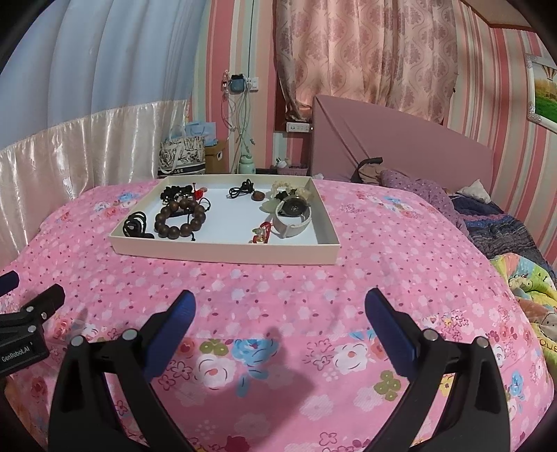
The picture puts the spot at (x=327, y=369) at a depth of 157 mm.
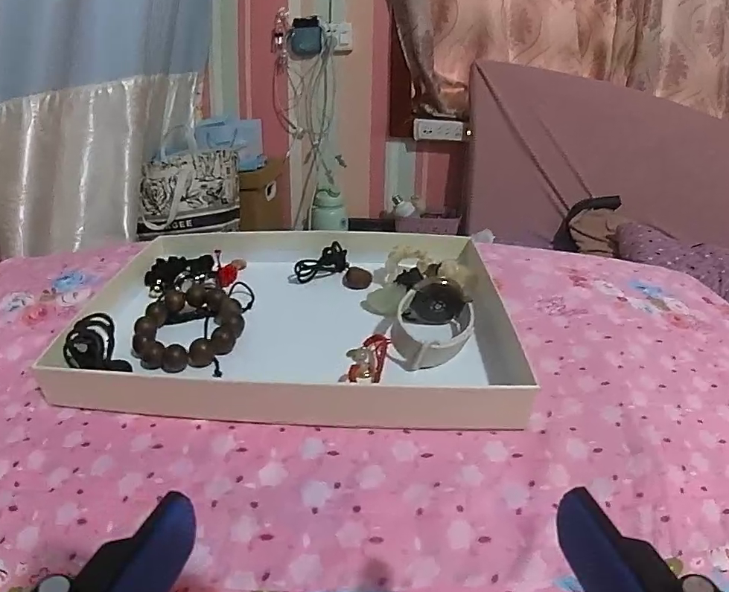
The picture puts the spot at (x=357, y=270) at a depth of 430 mm.
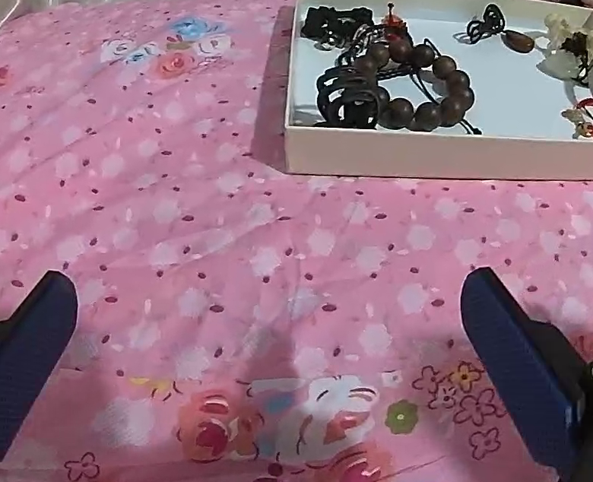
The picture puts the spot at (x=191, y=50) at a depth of 366 mm.
